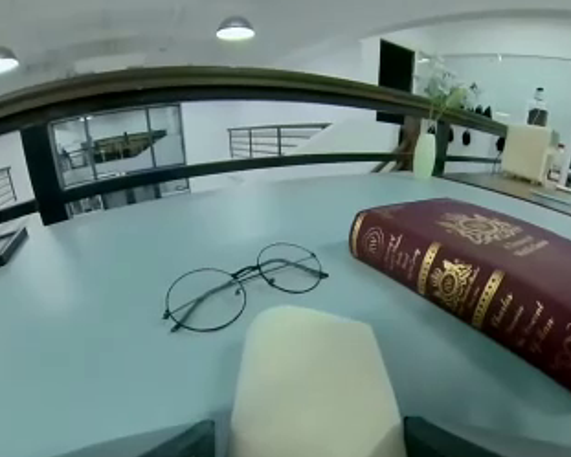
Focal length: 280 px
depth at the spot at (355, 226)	10.0 in
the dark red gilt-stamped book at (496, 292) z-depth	5.3 in
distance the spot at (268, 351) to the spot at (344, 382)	1.2 in
